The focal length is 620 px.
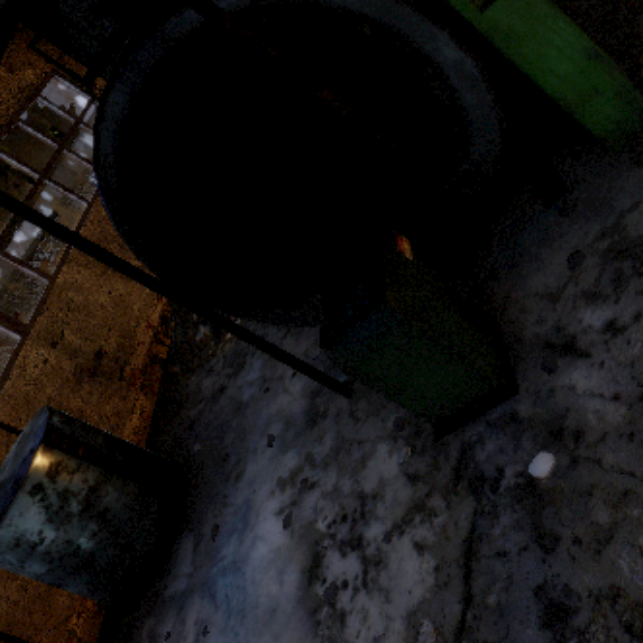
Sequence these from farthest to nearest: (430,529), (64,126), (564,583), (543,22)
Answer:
(64,126)
(430,529)
(543,22)
(564,583)

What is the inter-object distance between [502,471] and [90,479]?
5294mm

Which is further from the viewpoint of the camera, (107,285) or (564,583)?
(107,285)

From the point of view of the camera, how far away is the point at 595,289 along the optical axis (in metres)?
4.89

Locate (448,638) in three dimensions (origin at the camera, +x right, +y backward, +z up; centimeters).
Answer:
(83, -459, -209)

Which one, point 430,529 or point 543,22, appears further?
point 430,529

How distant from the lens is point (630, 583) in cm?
383

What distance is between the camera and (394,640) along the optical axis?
4.94 meters

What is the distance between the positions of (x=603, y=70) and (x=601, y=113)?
1.22ft

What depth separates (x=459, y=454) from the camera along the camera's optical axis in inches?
206

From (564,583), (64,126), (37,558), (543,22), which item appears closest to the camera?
(564,583)

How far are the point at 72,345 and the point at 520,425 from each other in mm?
8614

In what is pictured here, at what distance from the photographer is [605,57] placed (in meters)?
4.71

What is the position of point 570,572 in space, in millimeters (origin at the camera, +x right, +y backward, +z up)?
(1477, -4126, -1474)

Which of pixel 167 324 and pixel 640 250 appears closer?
pixel 640 250

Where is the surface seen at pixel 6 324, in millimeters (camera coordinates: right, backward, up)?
(-5480, -10406, -19)

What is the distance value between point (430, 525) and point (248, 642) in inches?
94.1

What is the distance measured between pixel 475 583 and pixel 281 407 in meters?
3.65

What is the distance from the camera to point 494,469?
4.90 m

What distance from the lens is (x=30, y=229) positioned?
24.6 m

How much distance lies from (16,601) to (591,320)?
26.1ft

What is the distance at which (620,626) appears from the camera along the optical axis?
378 centimetres

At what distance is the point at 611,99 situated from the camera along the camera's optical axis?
4959 millimetres
